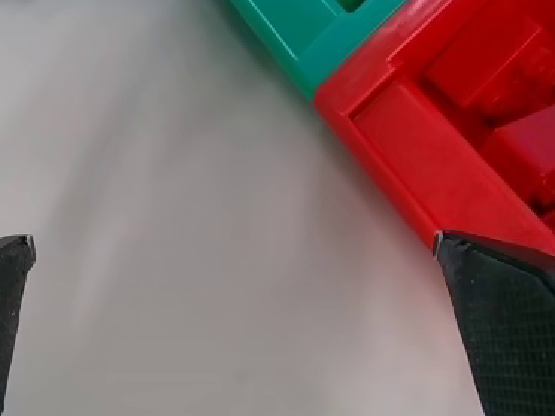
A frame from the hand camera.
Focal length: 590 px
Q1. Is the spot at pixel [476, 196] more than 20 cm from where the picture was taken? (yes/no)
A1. No.

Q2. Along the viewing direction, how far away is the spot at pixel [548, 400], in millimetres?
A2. Around 76 mm.

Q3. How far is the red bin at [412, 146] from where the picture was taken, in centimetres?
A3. Around 17.5 cm.

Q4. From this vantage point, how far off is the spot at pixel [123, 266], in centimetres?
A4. Around 18.4 cm.

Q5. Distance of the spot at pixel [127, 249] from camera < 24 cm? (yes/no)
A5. Yes.

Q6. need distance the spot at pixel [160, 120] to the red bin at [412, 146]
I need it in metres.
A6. Around 0.097 m.

